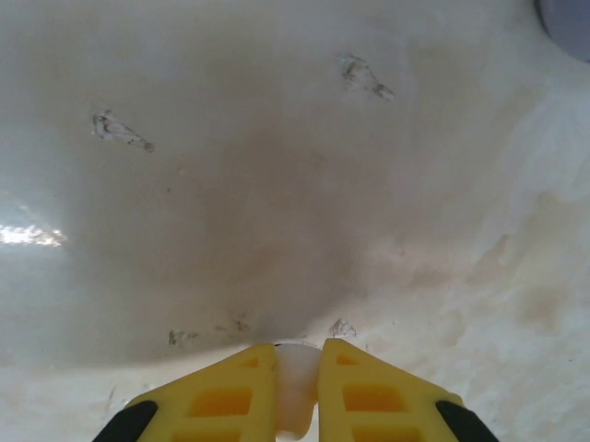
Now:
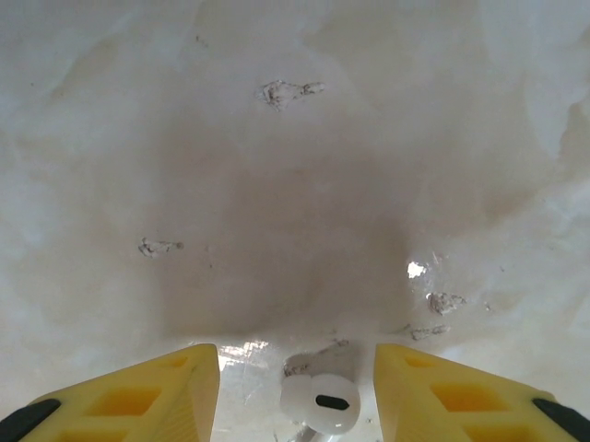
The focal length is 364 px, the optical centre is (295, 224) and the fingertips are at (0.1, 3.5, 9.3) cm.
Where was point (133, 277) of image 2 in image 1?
[58, 145]
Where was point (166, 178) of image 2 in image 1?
[188, 65]
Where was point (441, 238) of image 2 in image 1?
[375, 279]
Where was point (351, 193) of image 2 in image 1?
[345, 204]
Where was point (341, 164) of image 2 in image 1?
[356, 174]
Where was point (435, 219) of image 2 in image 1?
[382, 263]
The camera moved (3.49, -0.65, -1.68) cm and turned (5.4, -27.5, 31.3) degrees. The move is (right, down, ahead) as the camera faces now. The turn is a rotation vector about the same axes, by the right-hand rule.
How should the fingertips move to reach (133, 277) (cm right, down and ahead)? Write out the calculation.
Same point in image 1: (58, 145)
Lens distortion: small
Corrected for the turn = (58, 145) rotated by (-5.4, 27.5, -31.3) degrees = (256, 259)
Disparity in x = 256 − 133 = 123 px
Pixels from centre = 256 − 295 = -39 px
Depth = (focal length × move right − pixels from centre × move ahead) ÷ disparity = (364 × 3.49 − (-39) × (-1.68)) ÷ 123 = (1270.36 − 65.52) ÷ 123 = 1204.84 ÷ 123 = 9.8 cm
Right of the camera = (x − centre x) × depth ÷ focal length = (133 − 295) × 9.8 ÷ 364 = -4.4 cm
Down from the camera = (y − centre y) × depth ÷ focal length = (277 − 224) × 9.8 ÷ 364 = 1.4 cm
From the fingertips = (right, down, depth) − fingertips = (-4.4, 1.4, 9.8) − (0.1, 3.5, 9.3) = (-4.5, -2.1, 0.5) cm
Between the fingers? maybe
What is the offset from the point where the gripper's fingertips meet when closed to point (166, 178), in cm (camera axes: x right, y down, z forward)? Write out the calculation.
Same point in image 1: (188, 65)
Lens distortion: small
Corrected for the turn = (188, 65) rotated by (-5.4, 27.5, -31.3) degrees = (306, 138)
Disparity in x = 306 − 166 = 140 px
Pixels from centre = 306 − 295 = 11 px
Depth = (focal length × move right − pixels from centre × move ahead) ÷ disparity = (364 × 3.49 − 11 × (-1.68)) ÷ 140 = (1270.36 − (-18.48)) ÷ 140 = 1288.84 ÷ 140 = 9.2 cm
Right of the camera = (x − centre x) × depth ÷ focal length = (166 − 295) × 9.2 ÷ 364 = -3.3 cm
Down from the camera = (y − centre y) × depth ÷ focal length = (178 − 224) × 9.2 ÷ 364 = -1.2 cm
From the fingertips = (right, down, depth) − fingertips = (-3.3, -1.2, 9.2) − (0.1, 3.5, 9.3) = (-3.4, -4.7, -0.1) cm
Between the fingers? no
